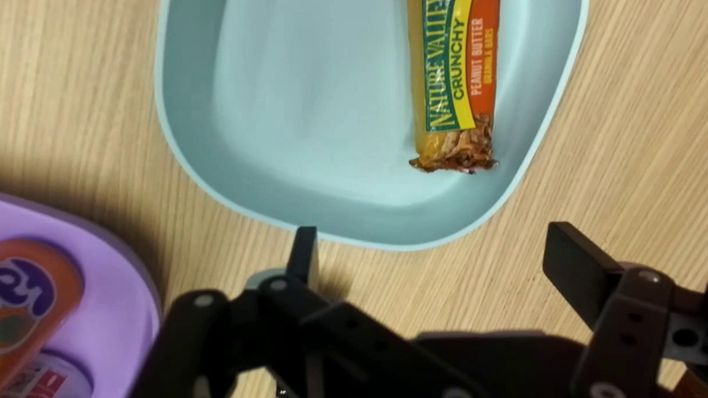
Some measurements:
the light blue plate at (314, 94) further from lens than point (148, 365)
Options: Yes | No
Yes

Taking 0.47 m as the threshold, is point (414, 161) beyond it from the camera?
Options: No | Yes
No

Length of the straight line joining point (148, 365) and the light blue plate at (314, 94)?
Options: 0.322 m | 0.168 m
0.168 m

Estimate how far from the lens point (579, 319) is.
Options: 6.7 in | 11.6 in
11.6 in

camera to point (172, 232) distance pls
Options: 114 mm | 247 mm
247 mm

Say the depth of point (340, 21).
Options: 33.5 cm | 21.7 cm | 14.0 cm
21.7 cm

